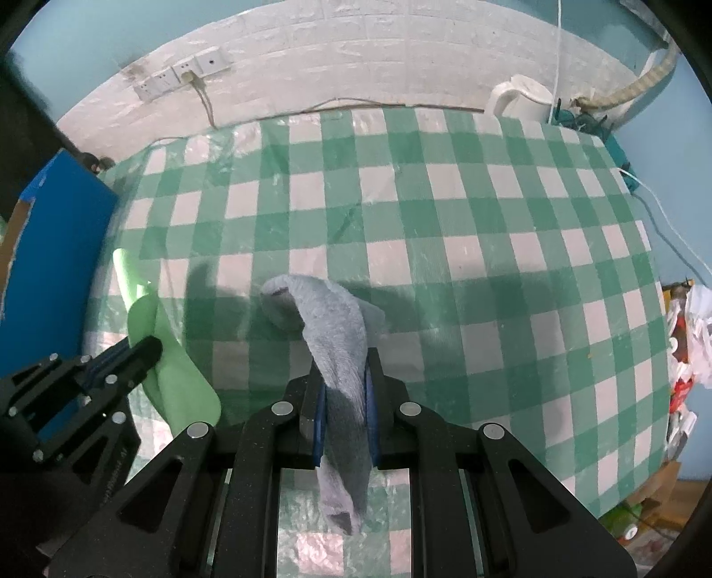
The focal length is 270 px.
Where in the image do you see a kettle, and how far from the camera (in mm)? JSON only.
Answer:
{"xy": [521, 100], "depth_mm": 426}

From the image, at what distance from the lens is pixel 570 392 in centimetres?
14.9

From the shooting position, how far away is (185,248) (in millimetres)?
211

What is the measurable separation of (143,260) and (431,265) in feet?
0.821

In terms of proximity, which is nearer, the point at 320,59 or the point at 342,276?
the point at 342,276

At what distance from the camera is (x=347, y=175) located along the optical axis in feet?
0.716

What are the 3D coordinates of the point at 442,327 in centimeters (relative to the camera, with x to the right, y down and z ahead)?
(6.8, 2.7, 18.2)

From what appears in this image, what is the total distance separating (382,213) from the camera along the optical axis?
20.9cm

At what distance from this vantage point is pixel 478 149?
0.212 meters

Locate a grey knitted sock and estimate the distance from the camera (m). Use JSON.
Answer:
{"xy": [332, 338], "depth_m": 0.100}

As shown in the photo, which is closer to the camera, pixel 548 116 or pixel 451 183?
pixel 451 183

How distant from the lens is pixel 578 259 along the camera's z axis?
0.178 m

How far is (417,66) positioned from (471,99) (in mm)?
203

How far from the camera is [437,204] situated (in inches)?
8.18

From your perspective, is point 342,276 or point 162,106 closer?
point 342,276

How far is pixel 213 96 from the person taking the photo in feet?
2.026

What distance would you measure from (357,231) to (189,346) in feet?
0.522

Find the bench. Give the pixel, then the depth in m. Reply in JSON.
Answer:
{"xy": [490, 276], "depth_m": 0.189}

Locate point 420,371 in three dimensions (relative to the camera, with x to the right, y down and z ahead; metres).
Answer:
(0.051, 0.056, 0.174)

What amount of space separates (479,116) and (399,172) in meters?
0.113
